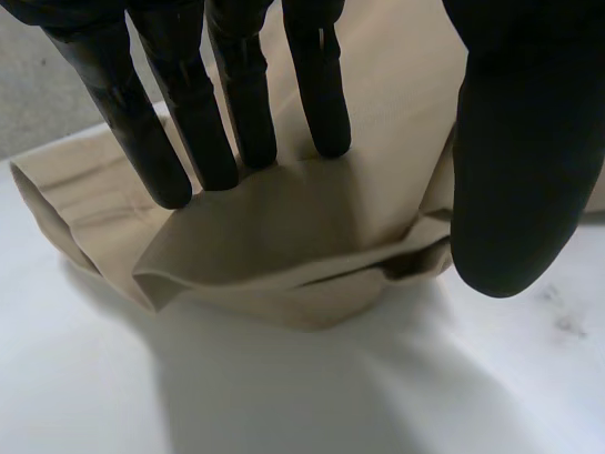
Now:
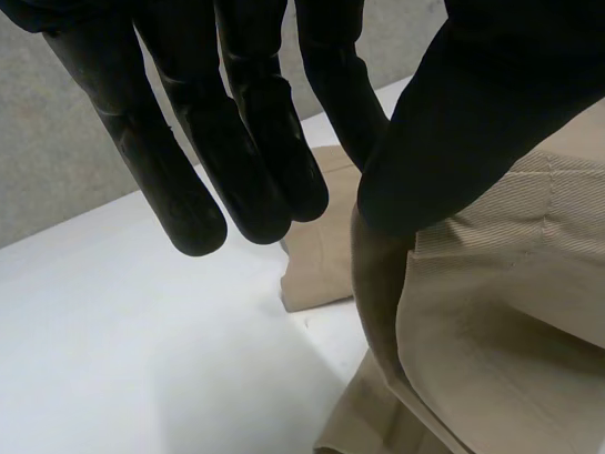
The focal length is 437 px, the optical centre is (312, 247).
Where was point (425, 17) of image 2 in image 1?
out of view
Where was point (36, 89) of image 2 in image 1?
out of view
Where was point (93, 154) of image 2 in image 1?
[21, 90]
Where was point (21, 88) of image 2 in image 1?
out of view
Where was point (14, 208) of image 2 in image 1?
out of view
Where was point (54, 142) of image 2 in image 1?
out of view
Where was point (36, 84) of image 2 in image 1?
out of view
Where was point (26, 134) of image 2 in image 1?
out of view
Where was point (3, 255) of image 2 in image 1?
out of view
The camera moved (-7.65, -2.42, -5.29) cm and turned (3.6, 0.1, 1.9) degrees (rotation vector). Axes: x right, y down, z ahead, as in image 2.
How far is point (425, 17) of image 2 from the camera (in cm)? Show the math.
Match in image 1: out of view, so can't triangulate
Estimated depth ≈ 83.0 cm
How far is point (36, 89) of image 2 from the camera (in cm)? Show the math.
Match in image 1: out of view, so can't triangulate
Estimated depth ≈ 61.0 cm
